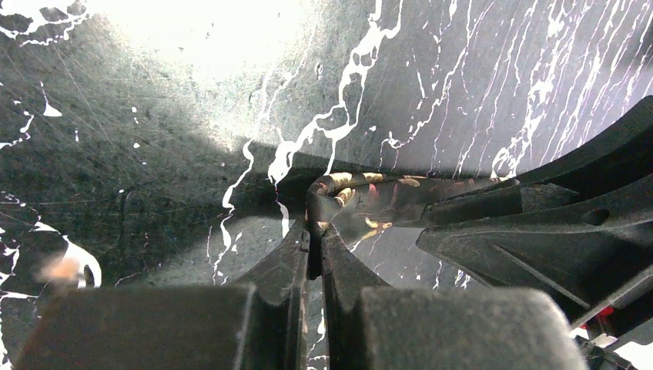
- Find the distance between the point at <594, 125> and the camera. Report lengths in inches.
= 16
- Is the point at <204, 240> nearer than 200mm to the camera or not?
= Yes
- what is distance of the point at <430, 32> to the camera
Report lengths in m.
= 0.18
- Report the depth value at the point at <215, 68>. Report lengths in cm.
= 12
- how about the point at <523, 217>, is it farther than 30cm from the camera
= No
